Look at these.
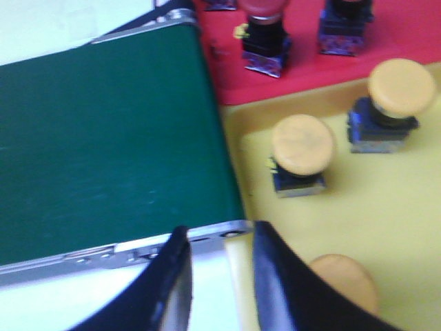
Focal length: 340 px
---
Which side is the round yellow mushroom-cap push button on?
Right.

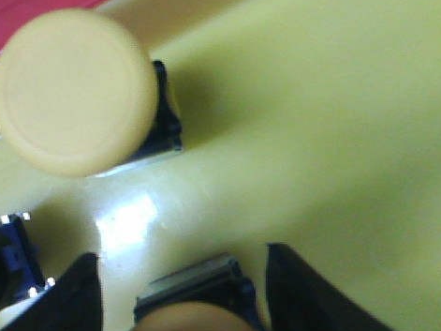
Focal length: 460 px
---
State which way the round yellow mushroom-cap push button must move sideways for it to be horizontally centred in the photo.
Right.

